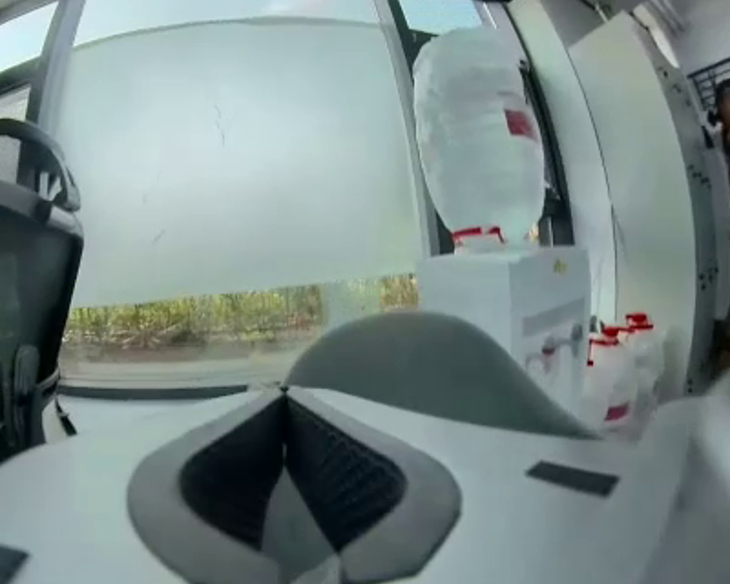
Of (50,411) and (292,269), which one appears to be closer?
(50,411)

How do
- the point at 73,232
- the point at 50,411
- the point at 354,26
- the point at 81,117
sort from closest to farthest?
the point at 50,411 → the point at 73,232 → the point at 81,117 → the point at 354,26

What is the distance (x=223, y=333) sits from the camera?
96.4cm

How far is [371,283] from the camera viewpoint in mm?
1146

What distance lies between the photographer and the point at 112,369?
807mm

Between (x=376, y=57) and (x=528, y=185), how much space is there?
1039 millimetres

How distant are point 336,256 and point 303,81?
771mm

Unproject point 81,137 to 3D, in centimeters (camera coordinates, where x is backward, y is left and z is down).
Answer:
(-62.0, 114.3, -63.4)

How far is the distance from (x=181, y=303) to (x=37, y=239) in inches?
26.59

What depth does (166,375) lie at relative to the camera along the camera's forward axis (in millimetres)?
879

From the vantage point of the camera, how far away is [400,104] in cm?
111.0

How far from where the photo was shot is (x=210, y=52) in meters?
0.78

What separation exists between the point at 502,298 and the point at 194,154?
1082mm

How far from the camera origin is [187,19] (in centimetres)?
70.4

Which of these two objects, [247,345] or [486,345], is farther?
[247,345]

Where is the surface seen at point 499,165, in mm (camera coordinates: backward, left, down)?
(-512, -275, -235)

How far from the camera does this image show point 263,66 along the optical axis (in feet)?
2.86

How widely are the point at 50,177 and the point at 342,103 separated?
42.97 inches

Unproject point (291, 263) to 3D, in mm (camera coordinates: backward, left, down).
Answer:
(-1011, 276, -105)

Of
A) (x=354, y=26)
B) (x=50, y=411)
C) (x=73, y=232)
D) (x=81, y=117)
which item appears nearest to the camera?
(x=50, y=411)

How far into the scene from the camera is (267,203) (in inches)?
37.47

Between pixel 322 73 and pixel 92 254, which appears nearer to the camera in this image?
pixel 92 254

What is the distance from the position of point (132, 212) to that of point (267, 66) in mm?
854
